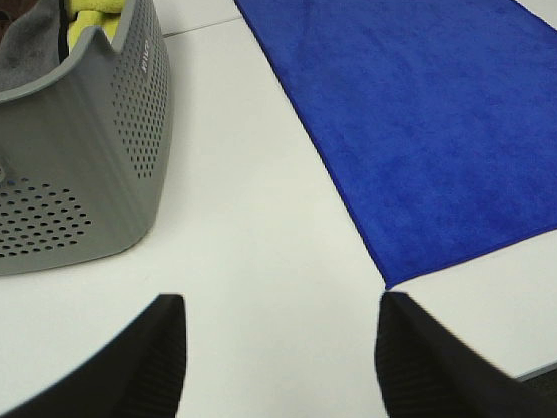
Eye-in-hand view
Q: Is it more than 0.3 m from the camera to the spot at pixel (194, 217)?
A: Yes.
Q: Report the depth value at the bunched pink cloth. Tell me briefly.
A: The camera can't see the bunched pink cloth from here.
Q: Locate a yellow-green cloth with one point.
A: (96, 5)
